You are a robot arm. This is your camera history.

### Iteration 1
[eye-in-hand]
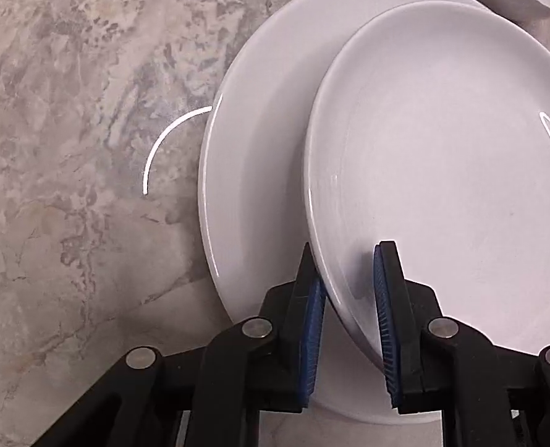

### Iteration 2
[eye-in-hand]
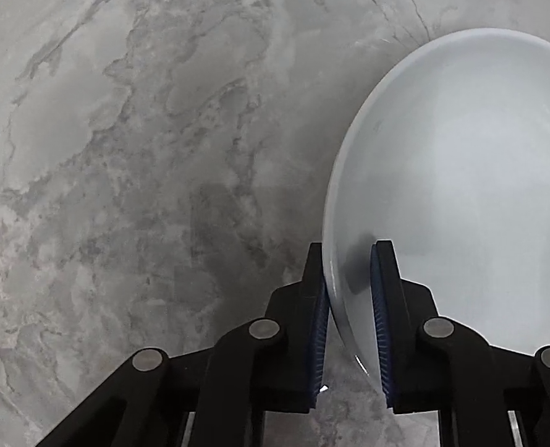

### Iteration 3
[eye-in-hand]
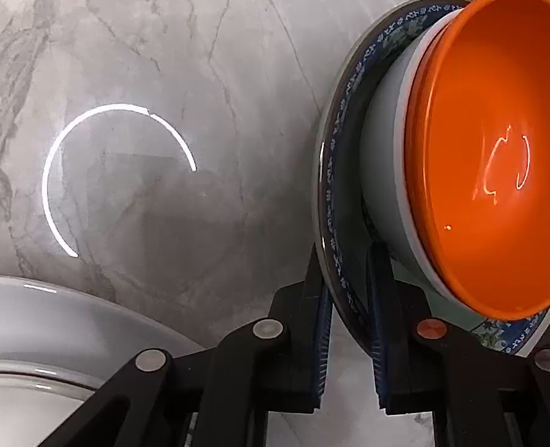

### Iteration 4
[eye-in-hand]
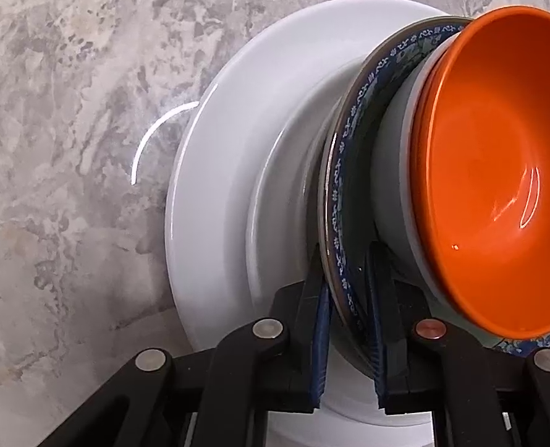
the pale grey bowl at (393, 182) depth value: 0.101 meters
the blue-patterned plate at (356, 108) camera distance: 0.104 meters
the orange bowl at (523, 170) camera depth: 0.136 meters
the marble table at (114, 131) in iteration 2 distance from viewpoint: 0.139 meters
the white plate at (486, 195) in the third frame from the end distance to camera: 0.143 meters
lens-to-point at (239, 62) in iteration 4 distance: 0.135 meters
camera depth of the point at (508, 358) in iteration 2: 0.069 meters
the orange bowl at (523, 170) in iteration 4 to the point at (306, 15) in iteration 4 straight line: 0.116 meters
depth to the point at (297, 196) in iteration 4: 0.142 meters
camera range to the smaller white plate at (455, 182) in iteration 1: 0.150 meters
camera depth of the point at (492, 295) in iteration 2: 0.142 meters
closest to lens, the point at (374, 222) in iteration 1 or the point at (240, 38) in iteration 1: the point at (374, 222) in iteration 1
